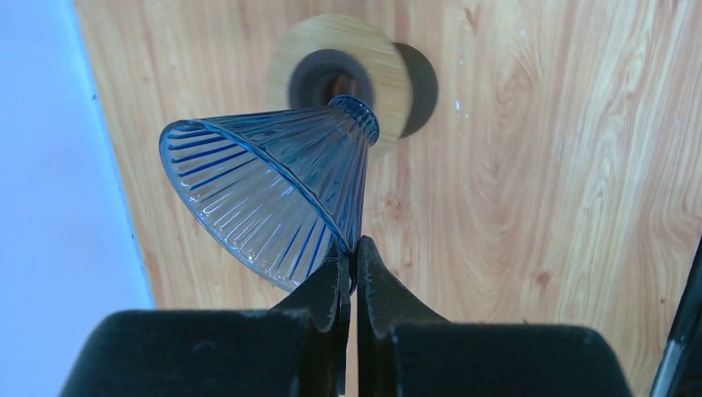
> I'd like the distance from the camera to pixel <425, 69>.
325 millimeters
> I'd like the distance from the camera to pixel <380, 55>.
210 millimeters
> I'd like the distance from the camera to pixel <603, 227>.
331 millimeters
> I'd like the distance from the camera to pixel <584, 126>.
310 millimeters
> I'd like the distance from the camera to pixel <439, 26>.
323 millimeters
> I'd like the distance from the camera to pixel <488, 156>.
346 millimeters
